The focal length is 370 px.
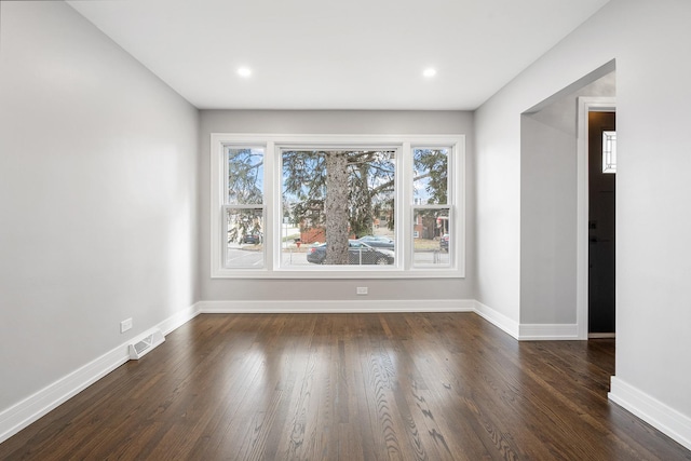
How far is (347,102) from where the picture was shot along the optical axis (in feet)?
14.9

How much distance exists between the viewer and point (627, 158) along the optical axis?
2398mm

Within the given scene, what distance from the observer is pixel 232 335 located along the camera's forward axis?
387 cm

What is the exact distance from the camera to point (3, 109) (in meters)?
2.03

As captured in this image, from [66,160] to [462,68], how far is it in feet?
11.0

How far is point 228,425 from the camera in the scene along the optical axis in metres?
2.12

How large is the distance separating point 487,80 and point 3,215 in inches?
161

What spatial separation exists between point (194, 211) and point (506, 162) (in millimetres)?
3747

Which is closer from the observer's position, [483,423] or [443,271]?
[483,423]

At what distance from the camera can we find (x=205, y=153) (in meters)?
4.87

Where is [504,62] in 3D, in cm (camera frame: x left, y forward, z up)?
(-147, 344, 156)

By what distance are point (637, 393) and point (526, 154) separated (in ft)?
7.42

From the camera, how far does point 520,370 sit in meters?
2.95

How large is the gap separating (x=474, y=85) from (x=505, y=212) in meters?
1.41

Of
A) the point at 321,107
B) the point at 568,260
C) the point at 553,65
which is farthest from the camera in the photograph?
the point at 321,107

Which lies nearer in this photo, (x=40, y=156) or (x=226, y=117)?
(x=40, y=156)

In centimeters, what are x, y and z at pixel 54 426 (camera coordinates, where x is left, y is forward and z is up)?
(167, 214, -113)

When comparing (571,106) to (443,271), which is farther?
(443,271)

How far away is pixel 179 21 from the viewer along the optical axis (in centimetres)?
273

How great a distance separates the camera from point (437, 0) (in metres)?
2.50

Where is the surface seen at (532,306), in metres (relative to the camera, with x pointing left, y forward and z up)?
(-1.88, 3.74, -0.76)

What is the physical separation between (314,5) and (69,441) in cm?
300

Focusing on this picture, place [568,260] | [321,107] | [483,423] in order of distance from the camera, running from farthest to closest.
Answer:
[321,107]
[568,260]
[483,423]
